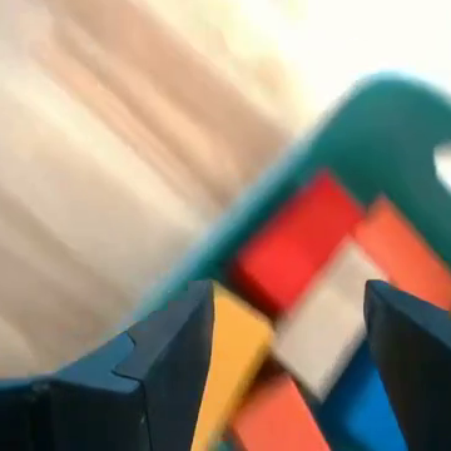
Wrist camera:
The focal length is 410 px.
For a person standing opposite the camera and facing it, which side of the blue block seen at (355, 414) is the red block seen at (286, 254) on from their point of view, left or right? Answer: Right.
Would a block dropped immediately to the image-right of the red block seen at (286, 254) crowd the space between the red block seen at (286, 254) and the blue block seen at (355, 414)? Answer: Yes.
